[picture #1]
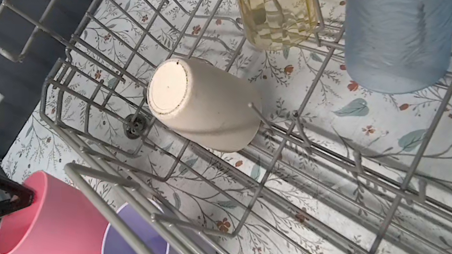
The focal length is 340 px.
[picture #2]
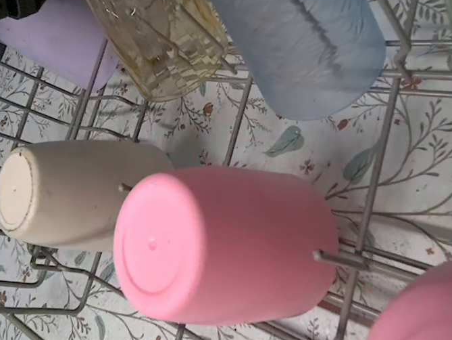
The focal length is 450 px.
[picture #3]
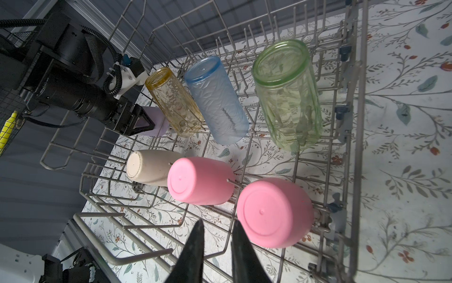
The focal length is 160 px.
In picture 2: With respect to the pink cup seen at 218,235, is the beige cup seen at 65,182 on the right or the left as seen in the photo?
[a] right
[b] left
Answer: b
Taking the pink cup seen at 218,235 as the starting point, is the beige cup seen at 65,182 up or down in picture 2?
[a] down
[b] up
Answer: b
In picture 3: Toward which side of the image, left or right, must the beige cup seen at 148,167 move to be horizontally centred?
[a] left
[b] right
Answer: b
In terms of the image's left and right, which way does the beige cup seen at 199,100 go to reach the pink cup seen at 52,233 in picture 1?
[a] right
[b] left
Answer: b
